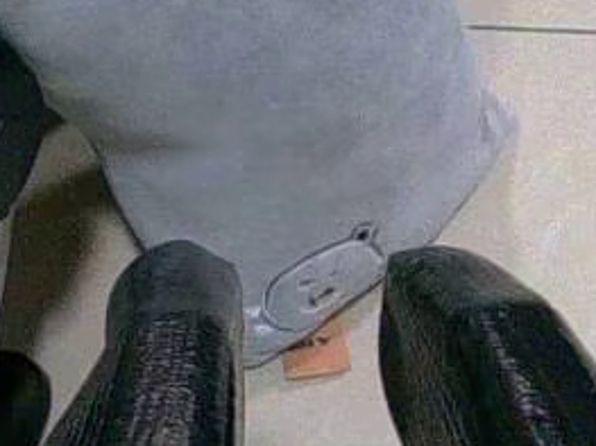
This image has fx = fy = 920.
Q1. Camera-to-point <205, 173> range? Use a full sentence.
A1. The depth of point <205, 173> is 47 cm.

Q2. Camera-to-point <492, 223> range? Use a full sentence.
A2. The depth of point <492, 223> is 60 cm.

Q3. Camera-to-point <470, 57> range? Use a full sentence.
A3. The depth of point <470, 57> is 53 cm.

Q4. Camera-to-point <186, 23> range? Use a full sentence.
A4. The depth of point <186, 23> is 40 cm.

Q5. Camera-to-point <300, 150> range? Use a full sentence.
A5. The depth of point <300, 150> is 48 cm.

Q6. Camera-to-point <311, 331> range? Use a full sentence.
A6. The depth of point <311, 331> is 57 cm.

Q7. What's the distance to point <162, 39> from the camera position? Use a full sentence.
A7. Point <162, 39> appears at a camera distance of 40 cm.

Q8. Distance from point <492, 223> to point <311, 331>? Use a full sentence.
A8. The straight-line distance between point <311, 331> and point <492, 223> is 14 cm.

